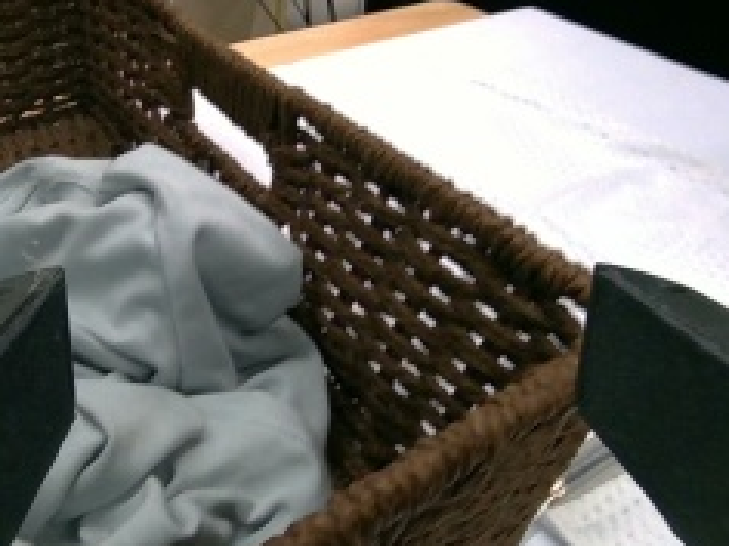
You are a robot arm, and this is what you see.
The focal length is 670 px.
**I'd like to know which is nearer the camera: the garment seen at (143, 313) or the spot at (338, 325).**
garment seen at (143, 313)

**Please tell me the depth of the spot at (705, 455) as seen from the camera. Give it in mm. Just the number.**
80

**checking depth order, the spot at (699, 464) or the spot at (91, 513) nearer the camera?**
spot at (699, 464)

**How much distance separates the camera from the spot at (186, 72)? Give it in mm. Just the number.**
296

